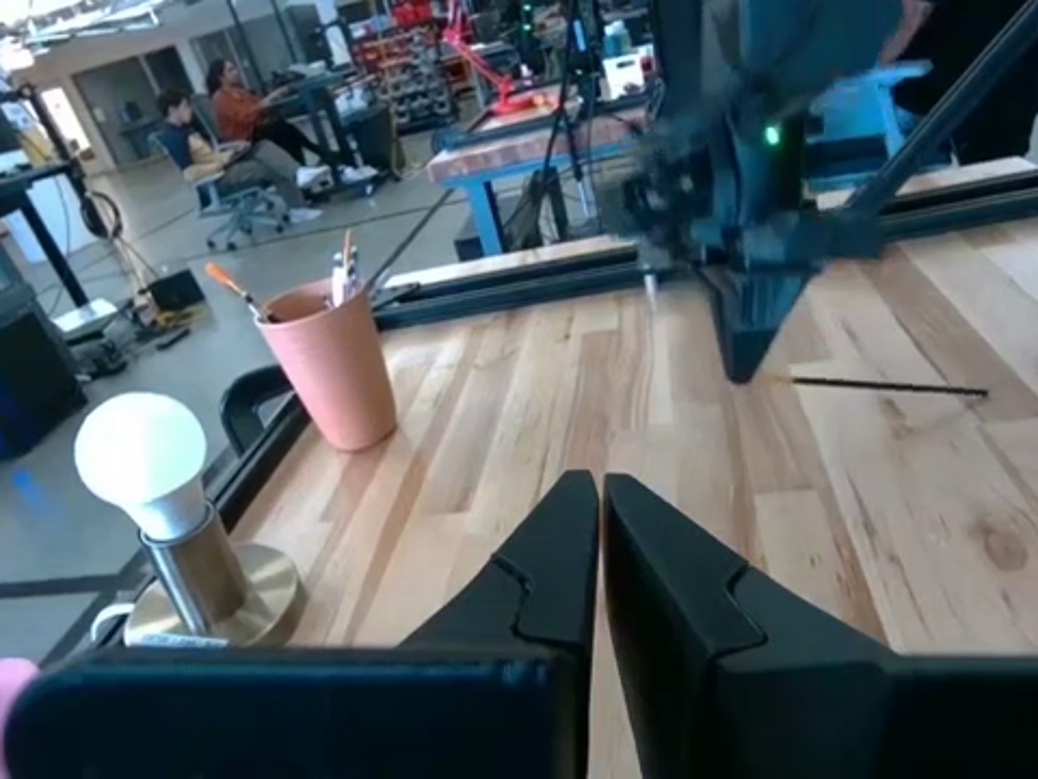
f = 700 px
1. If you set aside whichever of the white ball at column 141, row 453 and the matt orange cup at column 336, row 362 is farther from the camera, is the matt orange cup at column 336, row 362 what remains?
no
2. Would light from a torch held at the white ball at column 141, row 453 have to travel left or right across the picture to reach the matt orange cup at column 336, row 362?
right
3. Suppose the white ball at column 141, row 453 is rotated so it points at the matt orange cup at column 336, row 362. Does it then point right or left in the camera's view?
right
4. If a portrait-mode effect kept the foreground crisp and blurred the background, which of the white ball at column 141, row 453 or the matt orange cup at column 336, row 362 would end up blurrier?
the matt orange cup
